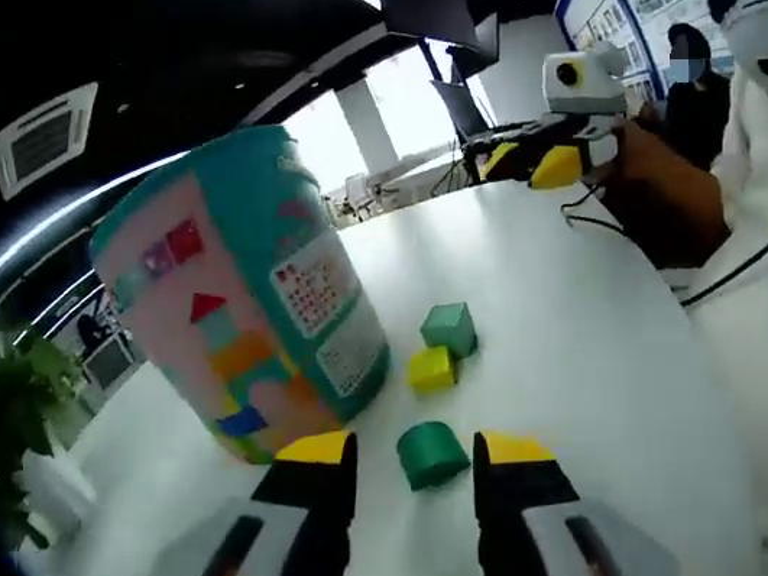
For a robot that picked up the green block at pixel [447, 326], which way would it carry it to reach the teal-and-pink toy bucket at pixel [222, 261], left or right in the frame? Left.
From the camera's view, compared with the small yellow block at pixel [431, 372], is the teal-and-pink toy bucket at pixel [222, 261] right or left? Left.
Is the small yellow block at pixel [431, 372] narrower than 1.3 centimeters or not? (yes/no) No.
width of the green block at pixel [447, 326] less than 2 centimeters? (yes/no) No.
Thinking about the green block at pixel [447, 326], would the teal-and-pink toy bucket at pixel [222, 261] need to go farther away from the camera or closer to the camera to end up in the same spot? Farther.
